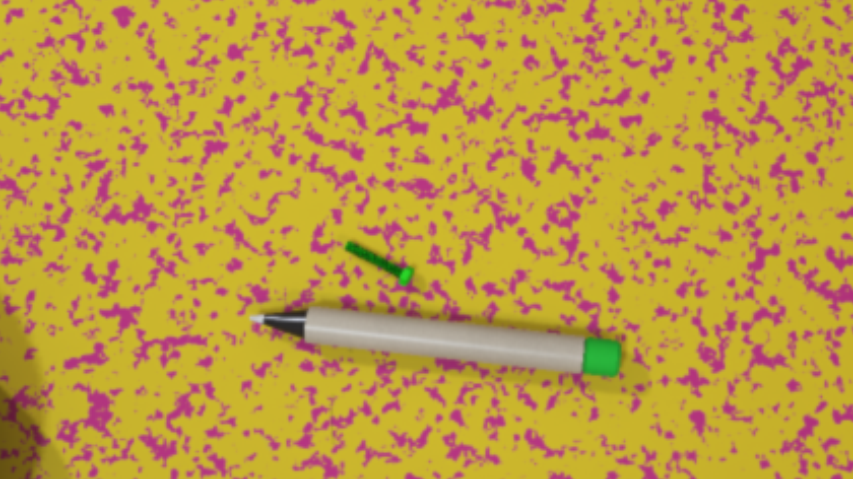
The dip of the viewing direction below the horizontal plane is 77 deg.
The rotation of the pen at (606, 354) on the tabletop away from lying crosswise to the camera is 7 deg.
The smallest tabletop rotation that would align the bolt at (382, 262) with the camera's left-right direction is 29 deg.
